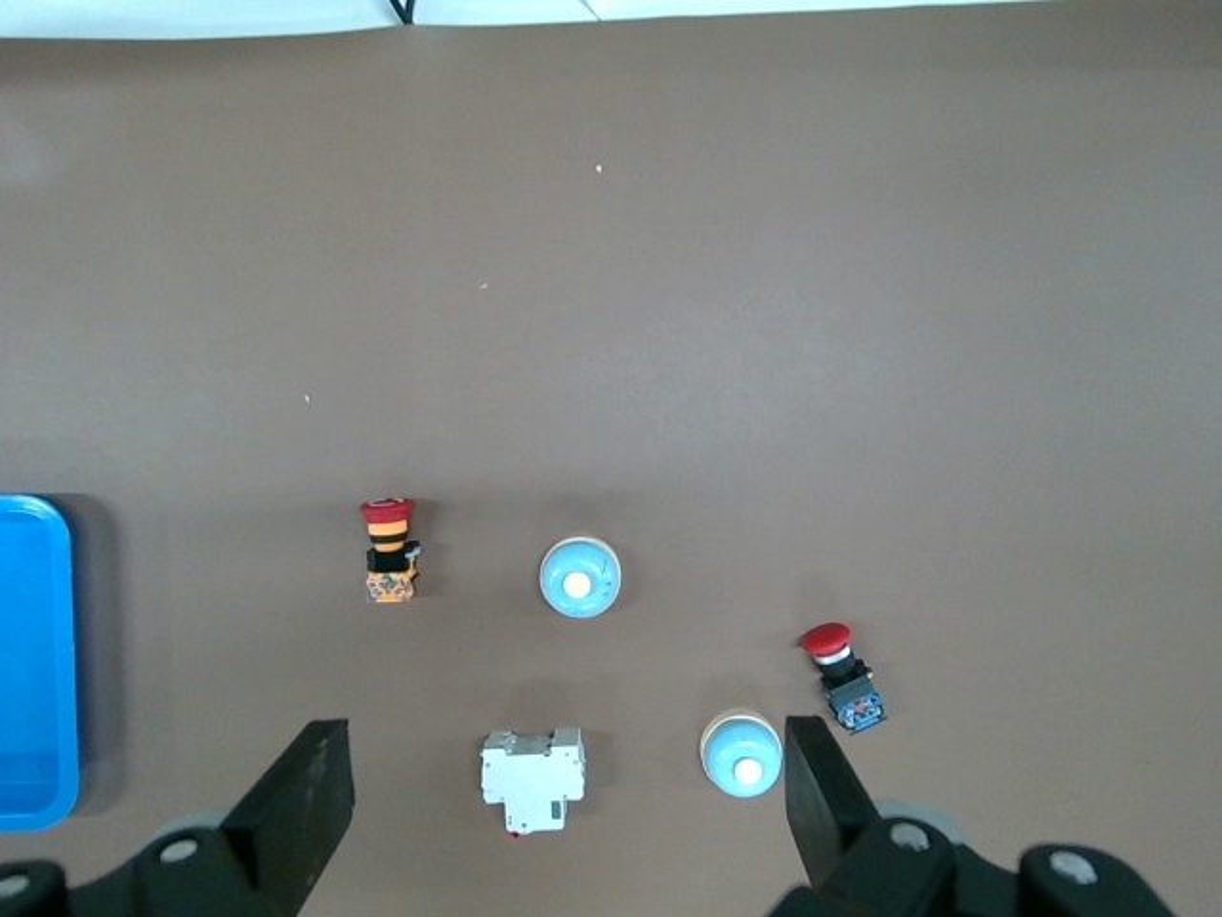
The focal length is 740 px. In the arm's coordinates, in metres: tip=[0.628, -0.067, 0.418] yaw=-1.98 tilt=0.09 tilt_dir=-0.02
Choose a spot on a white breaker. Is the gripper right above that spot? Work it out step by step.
White breaker: pixel (531, 780)
Going straight down, the gripper lands at: (615, 519)
Gap right in the image ≈ -0.065 m
Gap up in the image ≈ -0.196 m
Image right, in the arm's axes = (cos(yaw), sin(yaw)) = (cos(-1.98), sin(-1.98)) = (-0.398, -0.917)
Image up, in the arm's axes = (-sin(yaw), cos(yaw)) = (0.917, -0.398)
Move = gap right × image right + gap up × image up = -0.065 × (-0.398, -0.917) + (-0.196) × (0.917, -0.398) = (-0.154, 0.138) m
Target = tip + move = (0.628, -0.067) + (-0.154, 0.138) = (0.474, 0.071) m
Distance to move = √((-0.154)² + 0.138²) = 0.207 m
Lined up (within 0.02 m)? 0.207 ≥ 0.02, so no
